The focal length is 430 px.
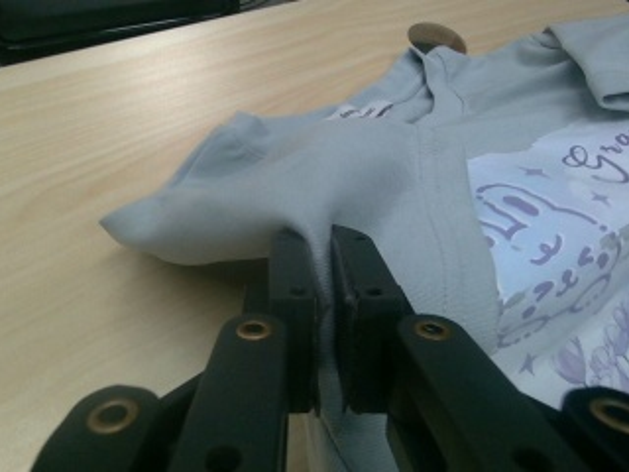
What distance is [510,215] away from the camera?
166mm

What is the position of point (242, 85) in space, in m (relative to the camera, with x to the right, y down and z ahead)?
(-0.047, -0.099, 0.277)

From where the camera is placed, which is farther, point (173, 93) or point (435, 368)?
point (173, 93)

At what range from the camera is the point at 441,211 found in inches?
5.82

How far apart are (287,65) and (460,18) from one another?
180 mm

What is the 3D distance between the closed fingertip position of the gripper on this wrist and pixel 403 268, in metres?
0.03

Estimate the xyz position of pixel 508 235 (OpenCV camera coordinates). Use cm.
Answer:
(6.8, 0.0, 15.7)

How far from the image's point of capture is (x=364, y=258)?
0.09 m

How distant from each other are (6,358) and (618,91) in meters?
0.30

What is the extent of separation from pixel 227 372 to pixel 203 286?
0.14 m

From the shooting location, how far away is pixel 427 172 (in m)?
0.16

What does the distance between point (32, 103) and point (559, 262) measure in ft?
0.90

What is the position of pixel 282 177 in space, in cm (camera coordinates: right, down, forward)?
(-1.0, -1.7, 12.7)

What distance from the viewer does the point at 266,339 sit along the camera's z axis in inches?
2.72

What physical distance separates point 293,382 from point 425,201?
0.09m

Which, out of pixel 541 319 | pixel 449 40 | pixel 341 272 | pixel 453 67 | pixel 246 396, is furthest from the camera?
pixel 449 40

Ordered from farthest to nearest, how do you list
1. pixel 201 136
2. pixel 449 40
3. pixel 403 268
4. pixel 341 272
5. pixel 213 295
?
pixel 449 40 → pixel 201 136 → pixel 213 295 → pixel 403 268 → pixel 341 272

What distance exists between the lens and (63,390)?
16.3cm

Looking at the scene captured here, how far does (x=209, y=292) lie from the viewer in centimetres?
19.8

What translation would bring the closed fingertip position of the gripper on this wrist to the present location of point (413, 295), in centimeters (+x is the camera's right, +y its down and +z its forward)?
(2.8, 0.9, 0.8)

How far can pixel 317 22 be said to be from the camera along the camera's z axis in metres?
0.33

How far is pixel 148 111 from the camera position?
0.25 m

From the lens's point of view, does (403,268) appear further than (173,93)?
No

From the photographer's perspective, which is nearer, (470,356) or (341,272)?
(470,356)

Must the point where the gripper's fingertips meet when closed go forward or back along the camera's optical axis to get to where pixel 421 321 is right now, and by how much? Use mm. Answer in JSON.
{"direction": "back", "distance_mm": 38}

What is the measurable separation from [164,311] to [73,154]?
10.6cm

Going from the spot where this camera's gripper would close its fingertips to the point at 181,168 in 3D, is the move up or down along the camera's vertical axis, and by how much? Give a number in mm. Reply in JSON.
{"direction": "up", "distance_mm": 44}
